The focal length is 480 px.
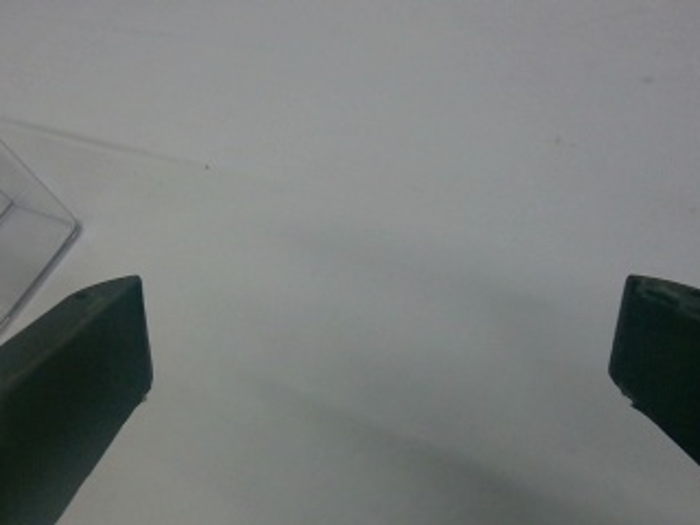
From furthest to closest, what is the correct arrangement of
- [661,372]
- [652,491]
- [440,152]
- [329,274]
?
1. [440,152]
2. [329,274]
3. [652,491]
4. [661,372]

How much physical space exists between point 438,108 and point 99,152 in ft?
0.52

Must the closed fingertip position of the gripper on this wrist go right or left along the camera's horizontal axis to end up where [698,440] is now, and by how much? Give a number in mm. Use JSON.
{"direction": "right", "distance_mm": 48}

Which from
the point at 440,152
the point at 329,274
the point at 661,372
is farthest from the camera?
the point at 440,152

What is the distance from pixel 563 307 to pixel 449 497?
0.223 ft

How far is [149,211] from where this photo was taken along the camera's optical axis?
0.645 ft

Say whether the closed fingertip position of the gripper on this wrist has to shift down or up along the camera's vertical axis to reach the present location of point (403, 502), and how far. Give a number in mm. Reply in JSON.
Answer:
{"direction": "down", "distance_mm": 58}

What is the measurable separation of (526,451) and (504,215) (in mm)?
81

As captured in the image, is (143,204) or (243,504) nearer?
(243,504)

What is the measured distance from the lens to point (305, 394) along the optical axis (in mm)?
147

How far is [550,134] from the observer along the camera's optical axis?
0.626ft

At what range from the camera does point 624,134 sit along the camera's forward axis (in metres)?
0.19

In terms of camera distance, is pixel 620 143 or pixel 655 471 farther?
pixel 620 143

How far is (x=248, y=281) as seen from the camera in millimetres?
172

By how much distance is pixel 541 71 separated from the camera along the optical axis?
21.1 cm

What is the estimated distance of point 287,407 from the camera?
14.6cm

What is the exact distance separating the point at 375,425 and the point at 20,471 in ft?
0.32

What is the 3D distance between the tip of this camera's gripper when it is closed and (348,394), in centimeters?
4.8

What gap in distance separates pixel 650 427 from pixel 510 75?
0.497 feet

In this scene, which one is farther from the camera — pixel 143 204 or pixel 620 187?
pixel 143 204

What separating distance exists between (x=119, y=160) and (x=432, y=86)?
0.15 m

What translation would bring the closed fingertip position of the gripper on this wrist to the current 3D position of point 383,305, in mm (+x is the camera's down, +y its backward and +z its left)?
(8, -48, -6)

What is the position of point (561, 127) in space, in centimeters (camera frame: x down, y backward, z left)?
(-5.4, -19.2, -8.4)

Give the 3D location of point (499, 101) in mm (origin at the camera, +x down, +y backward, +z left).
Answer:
(-68, -204, -64)

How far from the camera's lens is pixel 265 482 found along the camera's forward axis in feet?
0.44

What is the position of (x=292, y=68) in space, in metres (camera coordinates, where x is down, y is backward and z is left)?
(-0.097, -0.235, 0.029)

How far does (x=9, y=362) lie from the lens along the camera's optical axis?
6.2 cm
